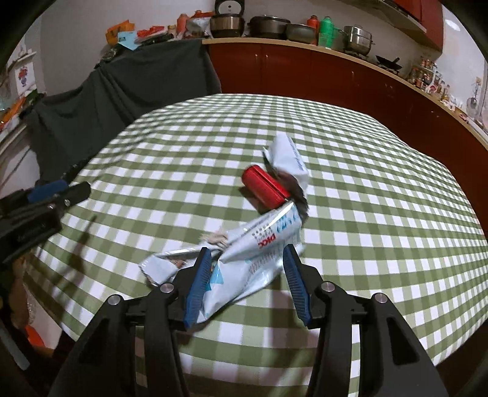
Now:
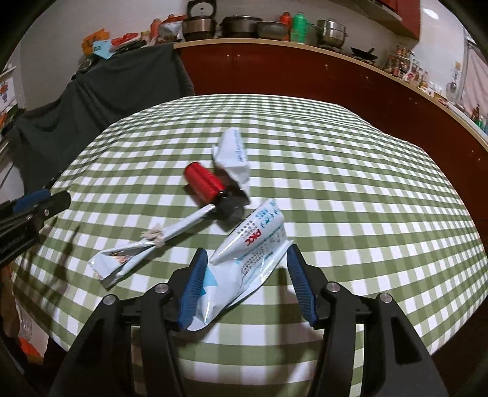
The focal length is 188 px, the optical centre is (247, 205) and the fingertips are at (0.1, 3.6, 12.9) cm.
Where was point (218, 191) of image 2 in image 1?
[283, 197]
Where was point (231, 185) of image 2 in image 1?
[290, 191]
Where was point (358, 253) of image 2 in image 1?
[376, 264]
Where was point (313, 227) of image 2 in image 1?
[337, 236]
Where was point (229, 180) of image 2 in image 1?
[290, 187]
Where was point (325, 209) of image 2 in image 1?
[349, 218]
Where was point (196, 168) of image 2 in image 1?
[258, 171]
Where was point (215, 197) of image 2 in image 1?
[280, 203]
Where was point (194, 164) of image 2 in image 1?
[255, 167]
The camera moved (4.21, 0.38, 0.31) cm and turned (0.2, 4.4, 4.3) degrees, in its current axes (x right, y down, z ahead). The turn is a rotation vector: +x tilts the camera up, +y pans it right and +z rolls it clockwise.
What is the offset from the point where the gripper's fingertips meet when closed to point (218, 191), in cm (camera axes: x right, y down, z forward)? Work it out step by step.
Match in image 1: (283, 197)
Lens distortion: small
With the camera's turn undone = (283, 197) rotated by (-0.2, -4.4, -4.3) degrees = (268, 196)
Disparity in x = 268 - 218 = 50 px
Pixels from centre = 268 - 247 = 21 px
Depth = (focal length × move right - pixels from centre × move ahead) / disparity = (188 × 4.21 - 21 × 0.31) / 50 = (791.48 - 6.51) / 50 = 784.97 / 50 = 15.7 cm
Right of the camera = (x - centre x) × depth / focal length = (218 - 247) × 15.7 / 188 = -2.4 cm
Down from the camera = (y - centre y) × depth / focal length = (191 - 205) × 15.7 / 188 = -1.2 cm
Offset = (right, down, depth) - fingertips = (-2.4, -1.2, 15.7) - (0.1, 3.6, 12.9) = (-2.5, -4.8, 2.8) cm
Between the fingers? no
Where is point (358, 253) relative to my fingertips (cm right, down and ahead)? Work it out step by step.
Match in image 1: (376, 264)
Lens distortion: too large to triangulate
Depth ≈ 13.8 cm
Right of the camera ≈ 9.6 cm
Down from the camera ≈ 4.2 cm
Offset = (right, down, depth) - fingertips = (9.6, 4.2, 13.8) - (0.1, 3.6, 12.9) = (9.5, 0.6, 0.9) cm
Between the fingers? no
